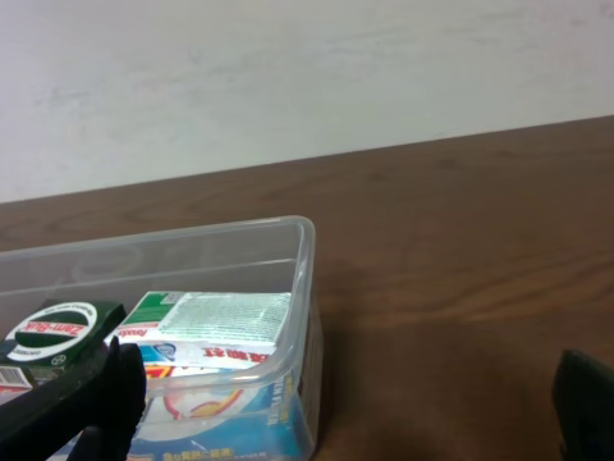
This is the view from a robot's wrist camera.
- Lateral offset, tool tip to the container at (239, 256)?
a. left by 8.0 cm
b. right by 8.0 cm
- a
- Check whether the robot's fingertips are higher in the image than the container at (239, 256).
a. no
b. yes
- a
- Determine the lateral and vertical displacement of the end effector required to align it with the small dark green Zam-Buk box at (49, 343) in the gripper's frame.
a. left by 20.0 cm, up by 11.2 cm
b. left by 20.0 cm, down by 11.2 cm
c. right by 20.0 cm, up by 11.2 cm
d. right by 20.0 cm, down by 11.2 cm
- b
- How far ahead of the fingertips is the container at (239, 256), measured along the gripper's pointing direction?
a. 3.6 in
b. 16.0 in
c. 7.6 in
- c
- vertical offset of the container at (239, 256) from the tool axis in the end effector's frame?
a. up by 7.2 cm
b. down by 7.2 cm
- b
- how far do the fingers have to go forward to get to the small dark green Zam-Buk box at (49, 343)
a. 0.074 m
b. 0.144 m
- b
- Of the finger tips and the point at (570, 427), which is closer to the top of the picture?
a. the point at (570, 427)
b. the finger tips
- b
